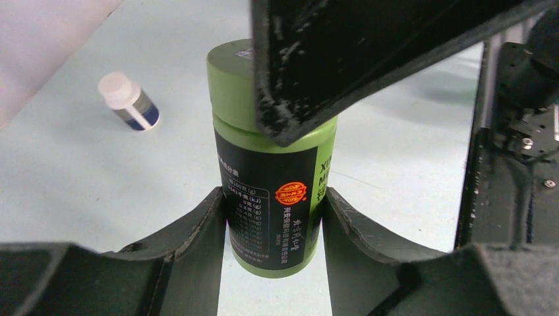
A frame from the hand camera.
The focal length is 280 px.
- Wider than 8.6 cm? I mean the small white bottle at pixel 126,100. Write 1 for yes and 0 for no.
- 0
- What's the depth to the green bottle at pixel 274,176? Tell me briefly.
- Its depth is about 10.8 cm.
